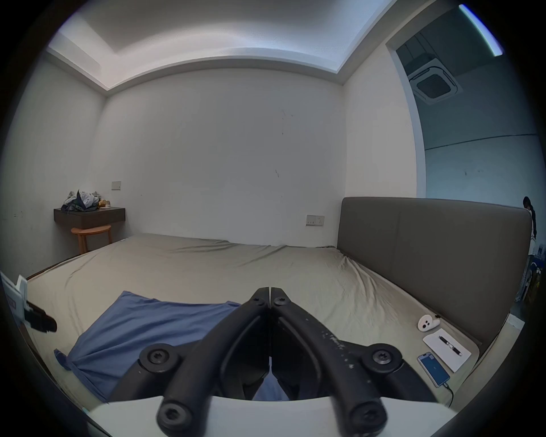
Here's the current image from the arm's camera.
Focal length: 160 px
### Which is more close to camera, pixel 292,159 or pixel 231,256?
Pixel 231,256.

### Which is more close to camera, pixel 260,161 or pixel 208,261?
Pixel 208,261.

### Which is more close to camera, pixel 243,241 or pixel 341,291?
Pixel 341,291.

